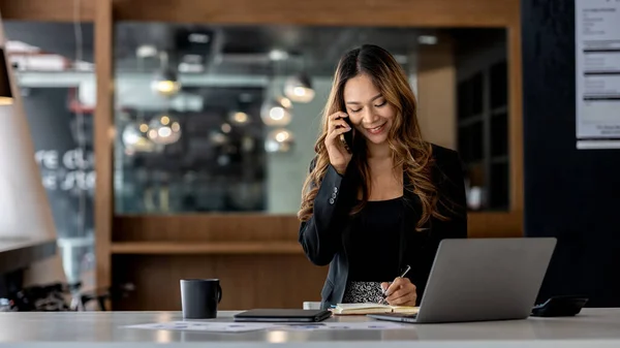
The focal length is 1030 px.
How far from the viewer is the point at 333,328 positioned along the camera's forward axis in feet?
6.70

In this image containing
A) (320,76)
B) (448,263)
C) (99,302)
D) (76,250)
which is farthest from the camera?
(76,250)

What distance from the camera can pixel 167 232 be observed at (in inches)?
248

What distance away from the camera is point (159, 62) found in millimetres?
7551

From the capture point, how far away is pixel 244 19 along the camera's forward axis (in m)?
6.32

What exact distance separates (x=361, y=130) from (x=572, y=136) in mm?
1716

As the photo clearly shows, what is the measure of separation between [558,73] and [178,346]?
3136 mm

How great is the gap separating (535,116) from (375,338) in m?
2.85

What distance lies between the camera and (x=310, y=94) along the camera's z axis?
7816 millimetres

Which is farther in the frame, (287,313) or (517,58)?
(517,58)

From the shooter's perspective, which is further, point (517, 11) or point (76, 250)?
point (76, 250)

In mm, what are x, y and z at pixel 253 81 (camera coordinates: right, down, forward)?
(-447, -739, 8156)

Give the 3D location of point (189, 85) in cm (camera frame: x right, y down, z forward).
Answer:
(-93, -69, 795)

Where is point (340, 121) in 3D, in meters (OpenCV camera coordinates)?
(0.09, -0.16, 3.05)

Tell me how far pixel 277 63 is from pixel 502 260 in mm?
5834

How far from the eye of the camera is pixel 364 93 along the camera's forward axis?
3.09 meters

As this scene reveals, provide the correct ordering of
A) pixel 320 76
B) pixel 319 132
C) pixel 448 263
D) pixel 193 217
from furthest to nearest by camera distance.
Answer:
pixel 320 76
pixel 193 217
pixel 319 132
pixel 448 263

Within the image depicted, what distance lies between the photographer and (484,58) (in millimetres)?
6883

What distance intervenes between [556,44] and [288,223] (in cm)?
234

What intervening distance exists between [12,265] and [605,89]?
2.67 metres

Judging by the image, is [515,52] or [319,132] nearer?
[319,132]

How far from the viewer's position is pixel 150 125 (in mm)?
7980

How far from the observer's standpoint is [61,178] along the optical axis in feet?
38.5
